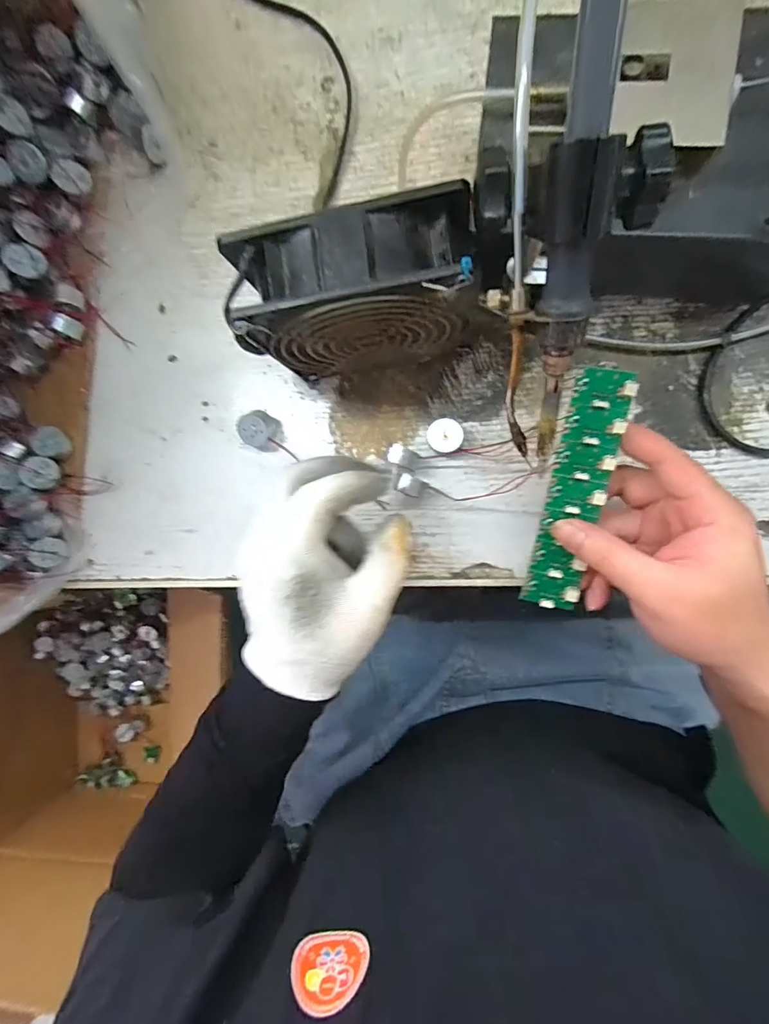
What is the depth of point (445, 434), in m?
0.305
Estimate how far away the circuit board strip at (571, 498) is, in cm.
25.6
